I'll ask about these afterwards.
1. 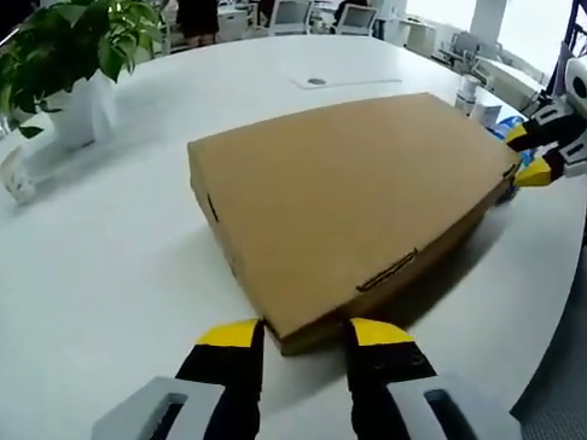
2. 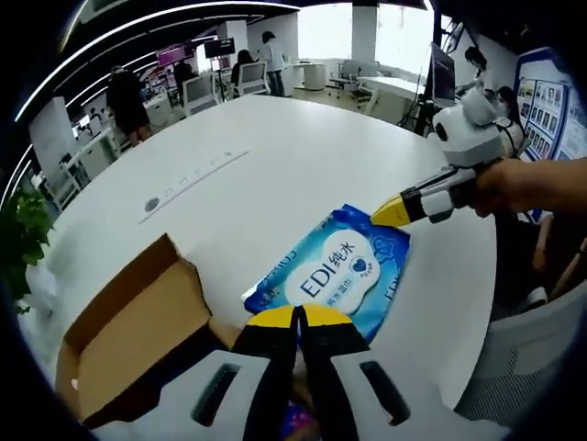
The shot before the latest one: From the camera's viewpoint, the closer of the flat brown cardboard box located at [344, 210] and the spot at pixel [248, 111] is the flat brown cardboard box located at [344, 210].
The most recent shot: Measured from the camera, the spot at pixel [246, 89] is 224 cm away.
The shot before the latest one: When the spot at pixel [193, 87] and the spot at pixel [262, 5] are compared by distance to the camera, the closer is the spot at pixel [193, 87].
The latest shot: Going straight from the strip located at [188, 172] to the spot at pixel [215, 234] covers 22 cm.
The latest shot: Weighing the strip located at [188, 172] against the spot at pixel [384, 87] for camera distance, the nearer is the strip located at [188, 172].
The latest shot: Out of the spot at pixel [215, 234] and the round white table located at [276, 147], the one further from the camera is the round white table located at [276, 147].
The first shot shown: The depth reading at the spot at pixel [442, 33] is 334 cm.
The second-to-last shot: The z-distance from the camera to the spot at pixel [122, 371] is 15 cm.
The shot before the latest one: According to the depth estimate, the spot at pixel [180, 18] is 176 cm from the camera.
